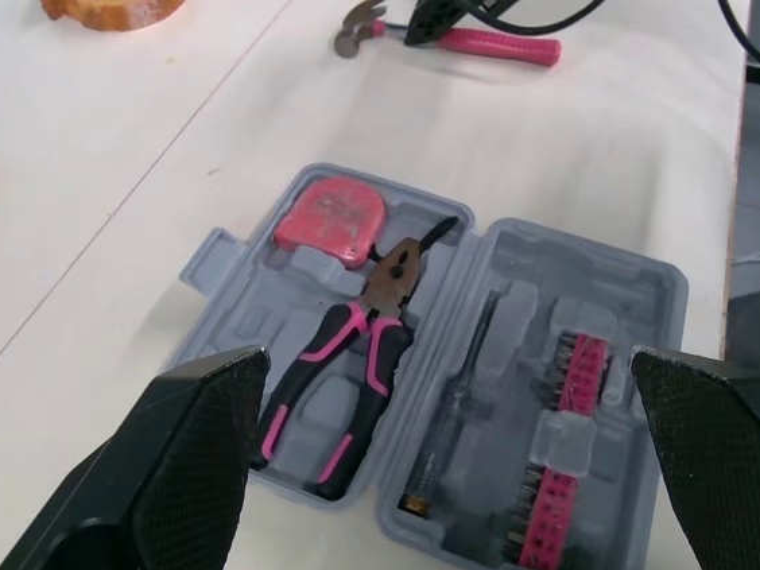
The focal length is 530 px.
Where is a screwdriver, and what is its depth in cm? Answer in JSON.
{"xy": [431, 464], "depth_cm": 26.4}
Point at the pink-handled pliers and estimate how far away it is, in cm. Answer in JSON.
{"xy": [363, 23], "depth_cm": 44.7}
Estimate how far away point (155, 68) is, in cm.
43.4
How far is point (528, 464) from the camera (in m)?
0.26
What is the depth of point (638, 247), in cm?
34.4
